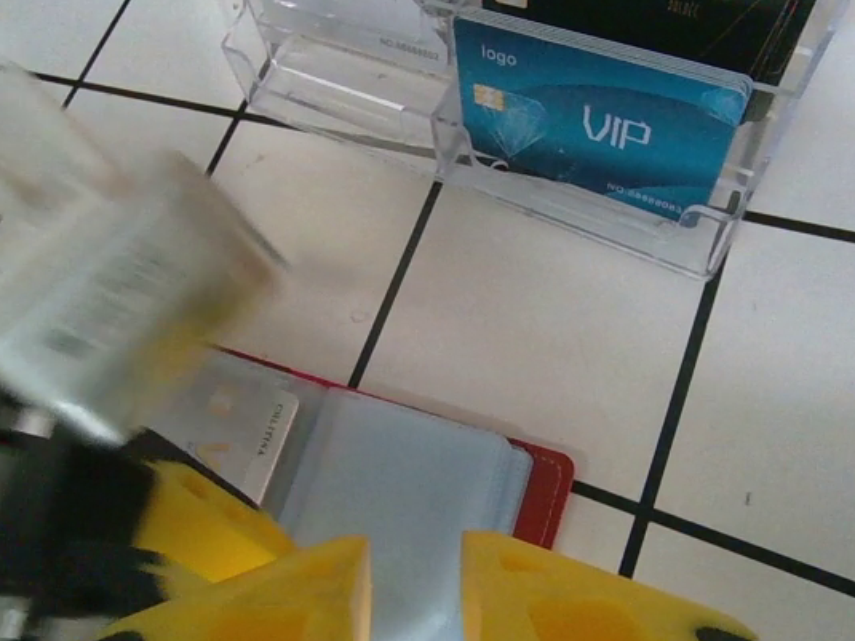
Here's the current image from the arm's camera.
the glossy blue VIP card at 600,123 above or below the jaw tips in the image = Above
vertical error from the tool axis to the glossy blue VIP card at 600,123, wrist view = Up by 45 mm
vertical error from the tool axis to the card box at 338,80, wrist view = Up by 51 mm
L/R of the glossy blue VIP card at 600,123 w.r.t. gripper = Right
